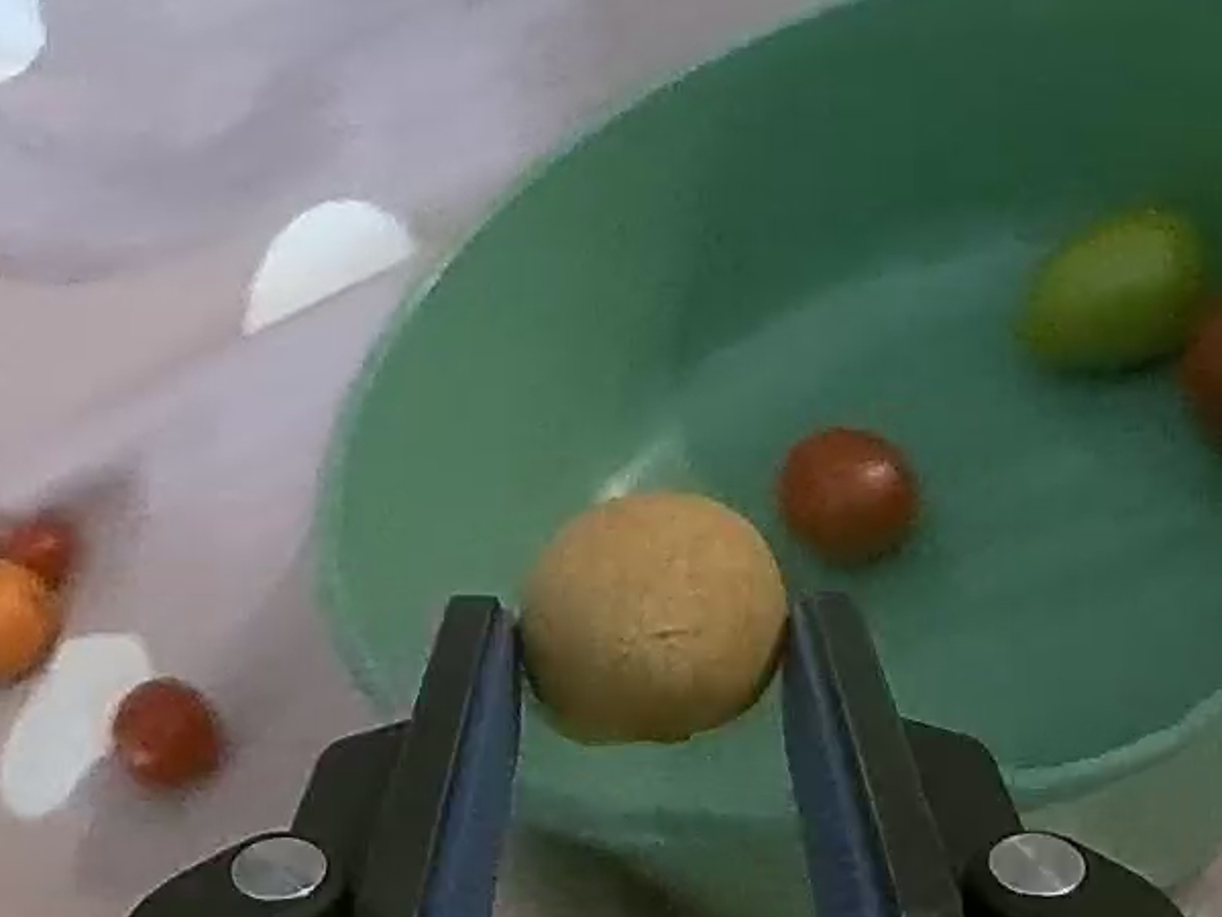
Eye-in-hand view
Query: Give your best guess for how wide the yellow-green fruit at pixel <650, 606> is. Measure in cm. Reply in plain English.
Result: Measured across, the yellow-green fruit at pixel <650, 606> comes to 2.5 cm.
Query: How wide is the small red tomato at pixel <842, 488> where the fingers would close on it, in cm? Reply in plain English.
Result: Measured across, the small red tomato at pixel <842, 488> comes to 2.9 cm.
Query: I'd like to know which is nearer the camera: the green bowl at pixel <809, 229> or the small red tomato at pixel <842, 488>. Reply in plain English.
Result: Between the green bowl at pixel <809, 229> and the small red tomato at pixel <842, 488>, the lens is nearest to the small red tomato.
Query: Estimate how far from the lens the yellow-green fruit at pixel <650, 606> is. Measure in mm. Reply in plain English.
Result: In this image, the depth of the yellow-green fruit at pixel <650, 606> is roughly 113 mm.
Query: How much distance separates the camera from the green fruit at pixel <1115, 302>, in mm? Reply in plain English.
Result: Looking through the camera, the green fruit at pixel <1115, 302> is about 249 mm away.
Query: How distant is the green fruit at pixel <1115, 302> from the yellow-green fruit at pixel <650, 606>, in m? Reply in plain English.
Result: The 3D distance between the yellow-green fruit at pixel <650, 606> and the green fruit at pixel <1115, 302> comes to 0.169 m.
